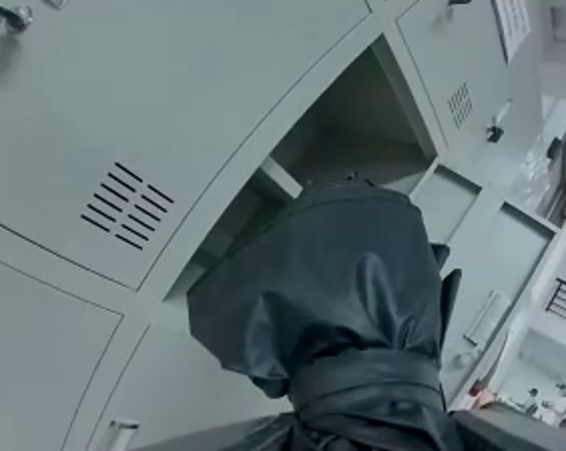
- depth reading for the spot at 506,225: 415 millimeters
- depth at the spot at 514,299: 372 millimeters
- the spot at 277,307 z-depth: 108 millimeters
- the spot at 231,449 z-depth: 77 millimeters
